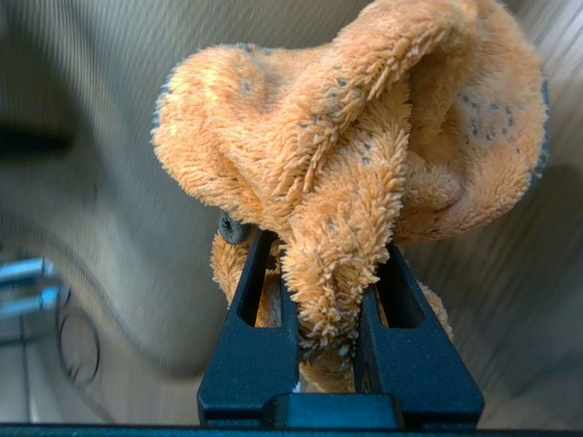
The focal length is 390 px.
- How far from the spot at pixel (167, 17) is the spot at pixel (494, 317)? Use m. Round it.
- ~0.22 meters
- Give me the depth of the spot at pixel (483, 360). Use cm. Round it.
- About 22 centimeters from the camera.
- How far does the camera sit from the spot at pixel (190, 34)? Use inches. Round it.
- Looks like 6 inches.
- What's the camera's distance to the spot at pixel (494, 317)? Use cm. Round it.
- Maybe 21 centimeters.
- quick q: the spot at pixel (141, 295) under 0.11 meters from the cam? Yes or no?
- no
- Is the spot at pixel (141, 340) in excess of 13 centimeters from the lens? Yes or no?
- yes
